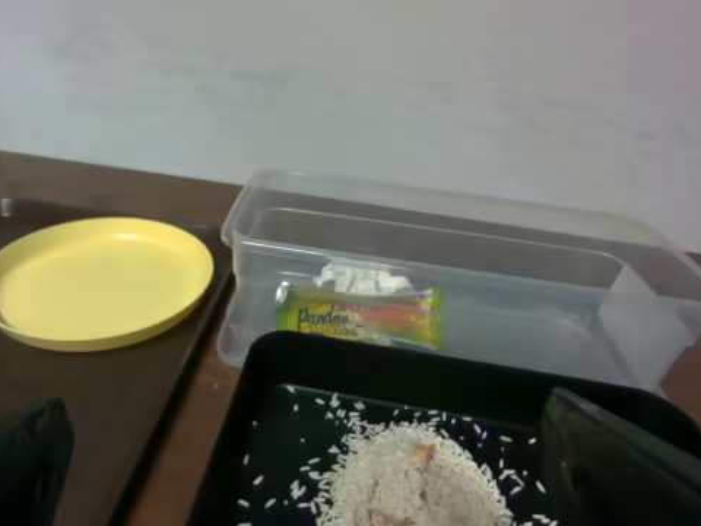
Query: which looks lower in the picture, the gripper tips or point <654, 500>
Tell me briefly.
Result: In the picture, point <654, 500> appears lower than the gripper tips.
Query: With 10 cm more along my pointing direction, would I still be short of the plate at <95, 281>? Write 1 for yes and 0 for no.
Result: 1
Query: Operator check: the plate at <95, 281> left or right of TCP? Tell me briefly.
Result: My answer: left.
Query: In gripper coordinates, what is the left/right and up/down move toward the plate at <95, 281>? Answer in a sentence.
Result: The gripper should go 17.2 cm left and 11.2 cm down.
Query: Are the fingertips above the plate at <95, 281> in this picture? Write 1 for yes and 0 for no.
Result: 0.
